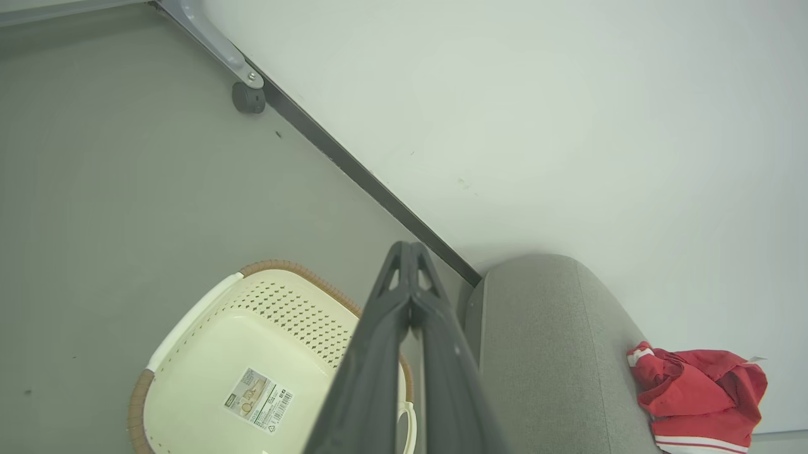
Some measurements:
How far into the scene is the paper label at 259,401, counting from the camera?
Approximately 45.9 cm.

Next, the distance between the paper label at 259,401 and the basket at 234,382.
The distance is about 4.9 cm.

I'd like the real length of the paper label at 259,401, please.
About 9.0 cm.

